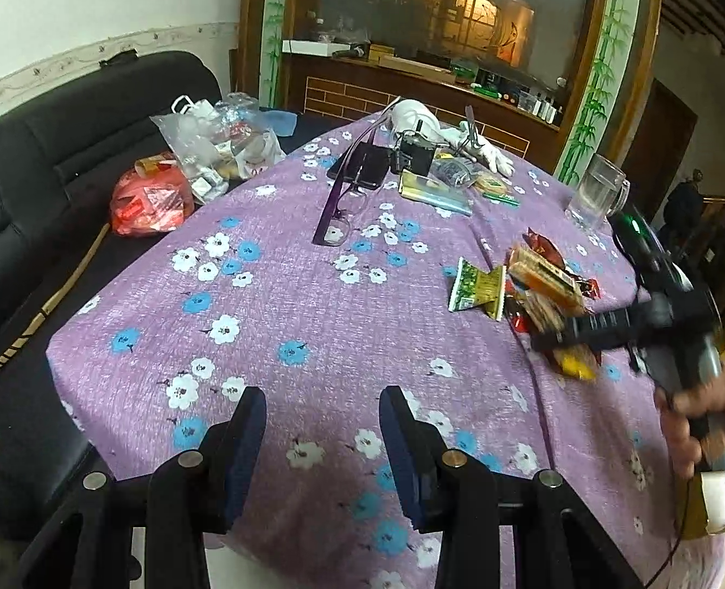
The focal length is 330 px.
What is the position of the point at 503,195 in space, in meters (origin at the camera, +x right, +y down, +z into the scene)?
(0.245, -0.169, 0.519)

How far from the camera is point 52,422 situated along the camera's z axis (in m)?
0.380

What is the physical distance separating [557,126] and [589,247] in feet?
2.922

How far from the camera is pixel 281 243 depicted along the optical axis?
1.047 ft

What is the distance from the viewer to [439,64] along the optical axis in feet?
3.952

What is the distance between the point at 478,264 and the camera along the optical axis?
1.215 ft

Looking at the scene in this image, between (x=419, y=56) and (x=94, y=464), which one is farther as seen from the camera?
(x=419, y=56)

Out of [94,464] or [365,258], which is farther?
[94,464]

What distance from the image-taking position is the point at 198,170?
0.860 metres

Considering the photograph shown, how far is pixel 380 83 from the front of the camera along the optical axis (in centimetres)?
113.1

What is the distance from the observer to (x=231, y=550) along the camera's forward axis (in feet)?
0.464

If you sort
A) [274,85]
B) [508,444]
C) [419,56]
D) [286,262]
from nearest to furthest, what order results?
[508,444], [286,262], [419,56], [274,85]

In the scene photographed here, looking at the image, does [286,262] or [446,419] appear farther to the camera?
[286,262]

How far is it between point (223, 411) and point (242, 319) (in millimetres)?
80

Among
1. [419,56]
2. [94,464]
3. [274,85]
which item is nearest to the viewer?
[94,464]

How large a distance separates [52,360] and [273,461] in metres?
0.206

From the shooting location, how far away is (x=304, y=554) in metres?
0.142

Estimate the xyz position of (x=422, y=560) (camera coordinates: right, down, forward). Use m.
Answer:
(0.041, 0.154, 0.147)

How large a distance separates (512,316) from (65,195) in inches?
42.05

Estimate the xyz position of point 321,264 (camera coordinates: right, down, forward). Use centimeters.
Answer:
(-3.8, -2.8, 31.1)

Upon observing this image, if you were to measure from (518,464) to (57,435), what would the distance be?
0.698 metres

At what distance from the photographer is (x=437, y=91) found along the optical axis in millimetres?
1088

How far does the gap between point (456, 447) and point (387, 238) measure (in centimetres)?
22.7
